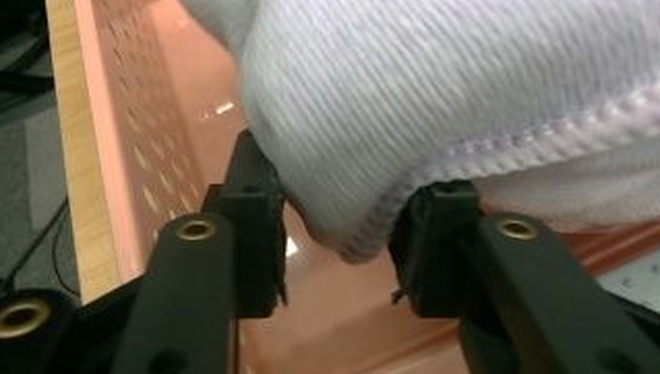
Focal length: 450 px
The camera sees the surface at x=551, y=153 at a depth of 8 centimetres.
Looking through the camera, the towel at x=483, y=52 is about 8 centimetres away.
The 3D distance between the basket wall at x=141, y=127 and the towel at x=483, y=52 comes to 11 centimetres.
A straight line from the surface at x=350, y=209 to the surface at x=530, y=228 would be 3 centimetres long.
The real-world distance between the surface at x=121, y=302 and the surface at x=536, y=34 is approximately 8 centimetres.
